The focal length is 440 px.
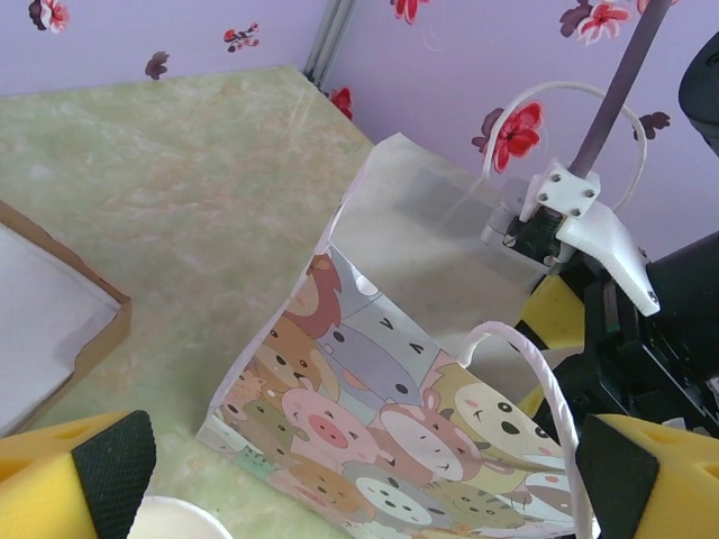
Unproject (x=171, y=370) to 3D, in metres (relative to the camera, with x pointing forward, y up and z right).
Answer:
(0.392, -0.090, -0.168)

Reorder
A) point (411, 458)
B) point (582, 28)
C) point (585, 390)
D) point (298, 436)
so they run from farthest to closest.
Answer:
point (582, 28) > point (298, 436) > point (411, 458) > point (585, 390)

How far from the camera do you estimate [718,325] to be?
0.17 m

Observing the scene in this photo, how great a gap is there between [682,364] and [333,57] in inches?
30.71

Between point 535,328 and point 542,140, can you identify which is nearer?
point 535,328

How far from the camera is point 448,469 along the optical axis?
0.22 m

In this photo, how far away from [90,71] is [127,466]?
0.60 meters

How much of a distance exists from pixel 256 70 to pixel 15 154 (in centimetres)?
39.7

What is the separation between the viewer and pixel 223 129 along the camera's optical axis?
0.61 metres

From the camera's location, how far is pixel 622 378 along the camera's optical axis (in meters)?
0.17

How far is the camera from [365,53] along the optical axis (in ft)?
2.52

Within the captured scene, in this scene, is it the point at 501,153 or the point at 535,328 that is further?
the point at 501,153

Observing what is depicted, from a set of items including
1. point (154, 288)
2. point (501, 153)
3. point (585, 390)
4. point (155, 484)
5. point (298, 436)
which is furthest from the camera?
point (501, 153)

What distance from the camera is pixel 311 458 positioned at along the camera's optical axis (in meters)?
0.29

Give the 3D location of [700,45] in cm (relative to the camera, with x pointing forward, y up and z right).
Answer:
(50.4, 25.7, 39.2)

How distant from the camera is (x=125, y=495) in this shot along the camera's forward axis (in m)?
0.08

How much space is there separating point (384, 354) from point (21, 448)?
135 millimetres

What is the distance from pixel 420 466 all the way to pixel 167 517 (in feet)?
0.41

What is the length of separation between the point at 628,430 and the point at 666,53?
2.026ft

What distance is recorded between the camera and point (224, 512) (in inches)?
13.60

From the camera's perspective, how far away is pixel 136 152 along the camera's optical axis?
52.0 cm

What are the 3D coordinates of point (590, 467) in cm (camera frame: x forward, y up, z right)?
(9.0, -4.1, 4.7)
